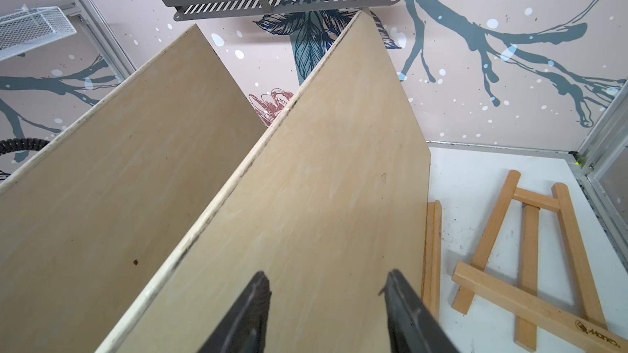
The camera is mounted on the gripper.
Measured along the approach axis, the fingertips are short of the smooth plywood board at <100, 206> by 10.4 cm.
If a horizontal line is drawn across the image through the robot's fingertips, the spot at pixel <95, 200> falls above it.
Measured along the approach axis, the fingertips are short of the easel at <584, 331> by 10.0 cm.
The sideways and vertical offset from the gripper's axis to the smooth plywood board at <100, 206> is 20.2 cm to the left and 5.3 cm down.
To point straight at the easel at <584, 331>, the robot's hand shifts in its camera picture down.
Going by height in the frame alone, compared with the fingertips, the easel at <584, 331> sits lower.
